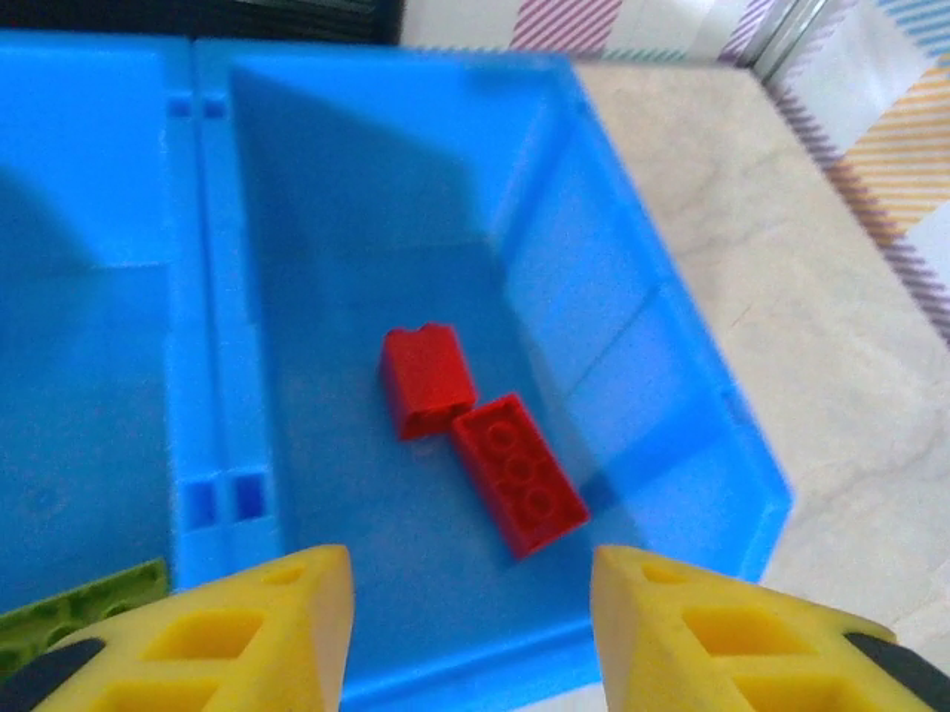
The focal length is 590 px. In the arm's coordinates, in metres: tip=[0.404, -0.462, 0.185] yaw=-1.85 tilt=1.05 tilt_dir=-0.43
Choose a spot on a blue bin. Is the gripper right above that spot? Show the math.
Blue bin: at (380, 192)
Where the gripper would land: (366, 667)
Offset right in the picture ≈ -0.017 m, ignoring height (the point only appears right of the landing spot because of the viewpoint)
Offset up in the picture ≈ 0.196 m
Picture right, in the arm's axes = (cos(yaw), sin(yaw)) = (cos(-1.85), sin(-1.85)) = (-0.276, -0.961)
Picture up, in the arm's axes = (-sin(yaw), cos(yaw)) = (0.961, -0.276)
Move = offset right · picture right + offset up · picture up = -0.017 · (-0.276, -0.961) + 0.196 · (0.961, -0.276) = (0.193, -0.038) m
Goal = tip + move = (0.404, -0.462) + (0.193, -0.038) = (0.597, -0.500) m
Length of the move = √(0.193² + (-0.038)²) = 0.197 m
Lined up (within 0.02 m)? 0.197 ≥ 0.02, so no
